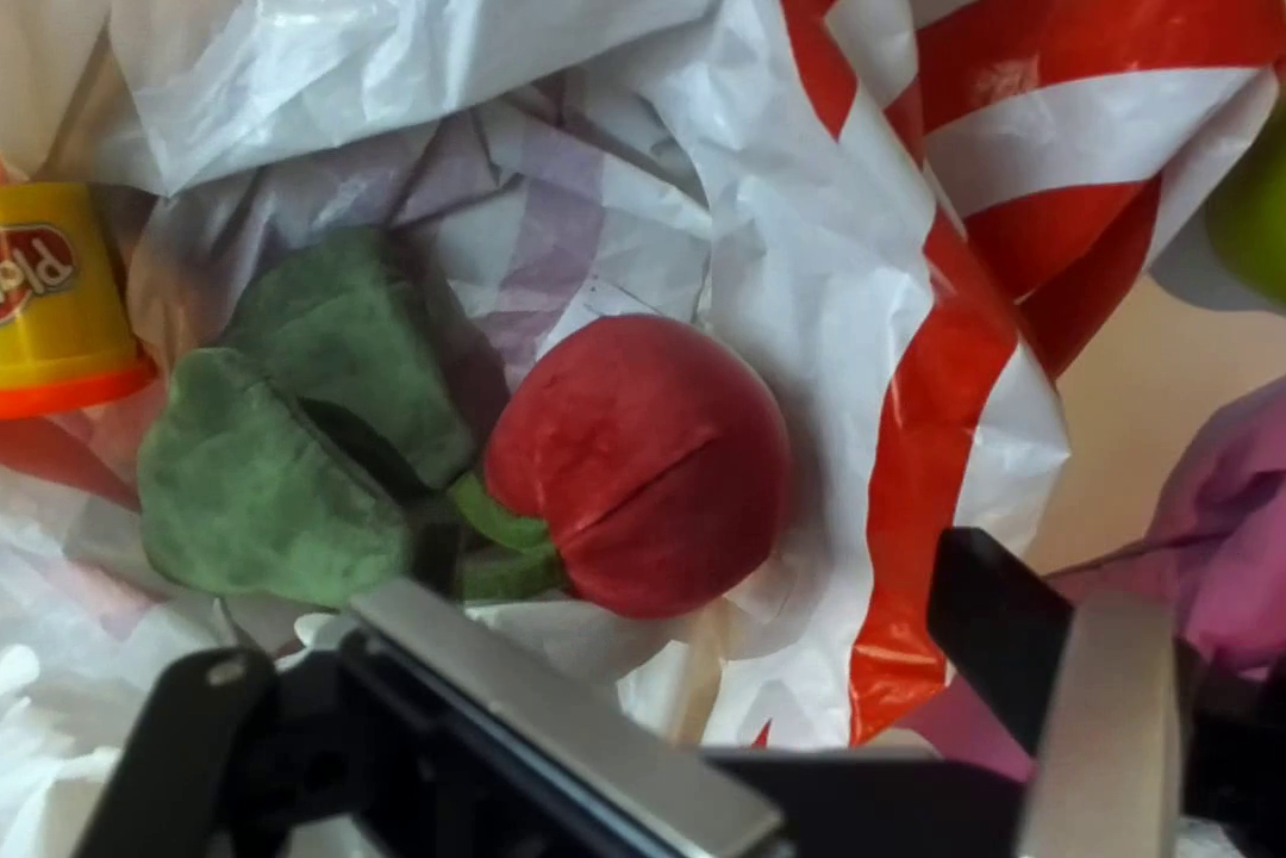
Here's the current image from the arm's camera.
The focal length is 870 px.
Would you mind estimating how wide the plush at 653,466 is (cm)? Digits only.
6.6
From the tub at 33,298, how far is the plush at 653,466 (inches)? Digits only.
6.2
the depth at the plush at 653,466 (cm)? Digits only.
20.5
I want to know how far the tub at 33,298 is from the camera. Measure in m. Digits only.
0.216
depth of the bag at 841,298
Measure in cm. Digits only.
21.1
